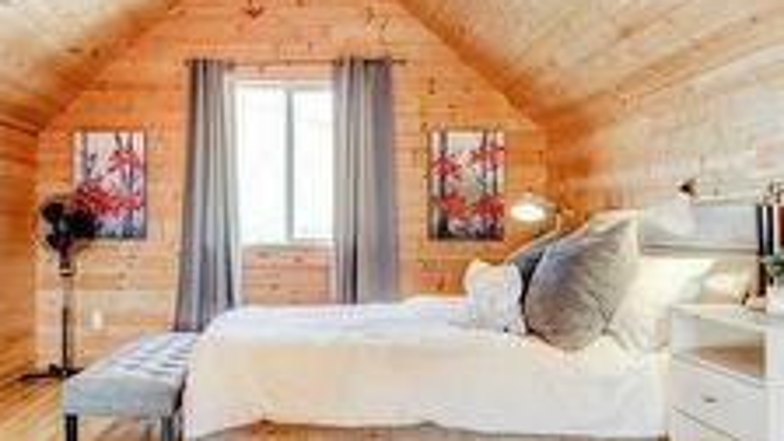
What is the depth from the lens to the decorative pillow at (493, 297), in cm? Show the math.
Edges: (494, 263), (494, 332)
Actual size across the view ≈ 29.5 cm
Size in the image = 332 - 263 = 69 px
Focal length ≈ 840 px
Distance = focal length × actual size / size in the image = 840 × 29.5 / 69 = 359.1 cm
